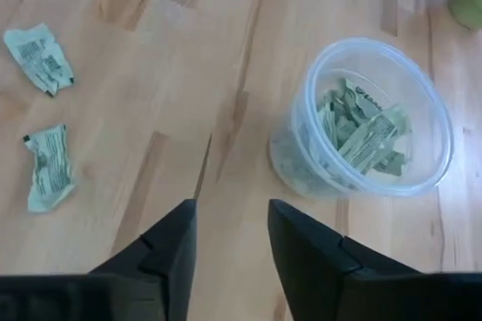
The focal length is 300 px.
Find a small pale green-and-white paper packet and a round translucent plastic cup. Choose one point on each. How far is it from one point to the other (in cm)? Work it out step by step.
Small pale green-and-white paper packet: pixel (53, 184), depth ≈ 19.6 cm
Round translucent plastic cup: pixel (363, 60), depth ≈ 20.5 cm
Difference across the image ≈ 22.5 cm
Depth difference = 20.5 − 19.6 = 0.9 cm
Straight-line distance = √(difference across the image² + depth difference²) = √(22.5² + 0.9²) = 22.5 cm
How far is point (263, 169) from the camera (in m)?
0.244
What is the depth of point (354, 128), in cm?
21.1
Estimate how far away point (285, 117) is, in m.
0.254
